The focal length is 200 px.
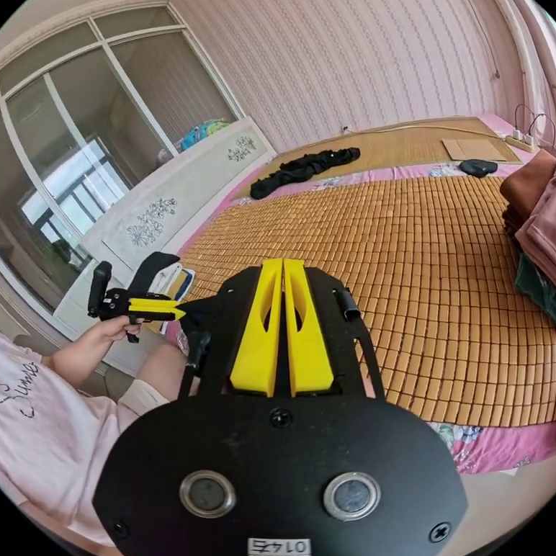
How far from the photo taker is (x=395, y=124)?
4.188ft

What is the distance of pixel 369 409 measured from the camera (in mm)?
47

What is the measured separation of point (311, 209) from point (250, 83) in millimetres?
1854

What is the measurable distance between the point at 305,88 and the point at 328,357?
2289 mm

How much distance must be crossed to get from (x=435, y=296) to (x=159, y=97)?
364.4 cm

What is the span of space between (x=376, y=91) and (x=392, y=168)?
43.81 inches

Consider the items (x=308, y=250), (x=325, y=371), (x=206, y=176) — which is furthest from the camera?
(x=206, y=176)

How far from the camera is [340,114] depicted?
4.926 feet

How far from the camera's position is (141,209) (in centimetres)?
125.0

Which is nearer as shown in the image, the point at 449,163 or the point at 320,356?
the point at 320,356

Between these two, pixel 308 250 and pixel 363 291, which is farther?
pixel 308 250

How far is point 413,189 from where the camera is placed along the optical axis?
696 millimetres

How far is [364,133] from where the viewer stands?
1395mm

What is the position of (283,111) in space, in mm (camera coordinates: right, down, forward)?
(49, -1757, 1699)

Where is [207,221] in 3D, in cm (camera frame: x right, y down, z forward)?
(-60.6, -47.1, 160.9)

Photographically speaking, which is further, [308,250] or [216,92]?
[216,92]

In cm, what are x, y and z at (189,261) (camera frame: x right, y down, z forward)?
(-59.3, -10.5, 126.7)

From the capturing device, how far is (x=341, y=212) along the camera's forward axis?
0.828 m

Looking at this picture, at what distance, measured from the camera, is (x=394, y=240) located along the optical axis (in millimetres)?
594

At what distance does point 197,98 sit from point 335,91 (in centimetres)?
172.8

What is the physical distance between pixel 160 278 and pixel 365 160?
135.1 cm

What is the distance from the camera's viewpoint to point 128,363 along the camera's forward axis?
1375 mm

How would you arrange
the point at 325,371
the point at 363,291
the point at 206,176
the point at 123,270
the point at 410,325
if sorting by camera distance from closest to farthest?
the point at 325,371, the point at 410,325, the point at 363,291, the point at 123,270, the point at 206,176
